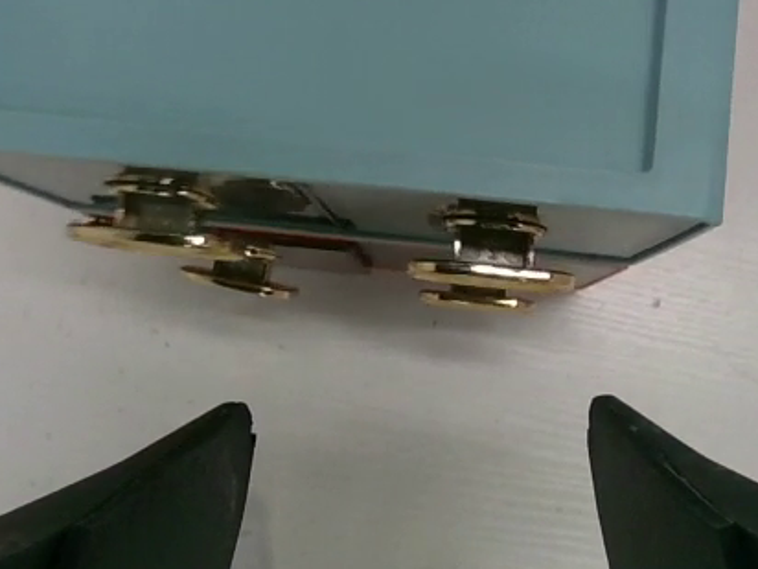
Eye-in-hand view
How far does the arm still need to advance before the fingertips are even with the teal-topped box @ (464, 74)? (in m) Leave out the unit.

0.047

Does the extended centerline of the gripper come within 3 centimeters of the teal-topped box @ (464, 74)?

No

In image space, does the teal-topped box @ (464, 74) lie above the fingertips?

Yes

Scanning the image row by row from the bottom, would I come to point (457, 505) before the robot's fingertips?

Yes

